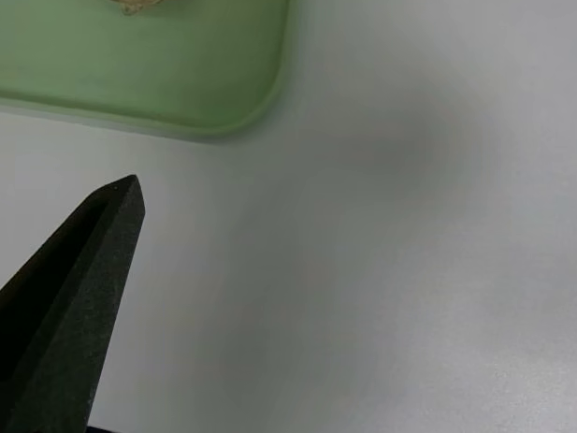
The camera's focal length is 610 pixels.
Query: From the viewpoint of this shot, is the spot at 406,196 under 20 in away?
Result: Yes
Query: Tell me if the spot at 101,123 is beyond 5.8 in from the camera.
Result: Yes
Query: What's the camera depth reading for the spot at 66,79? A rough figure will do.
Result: 11 in
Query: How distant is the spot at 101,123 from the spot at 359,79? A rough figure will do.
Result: 5 in
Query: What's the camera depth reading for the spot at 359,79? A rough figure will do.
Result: 10 in
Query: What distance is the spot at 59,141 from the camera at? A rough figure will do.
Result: 11 in
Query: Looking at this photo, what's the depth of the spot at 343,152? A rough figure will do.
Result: 10 in
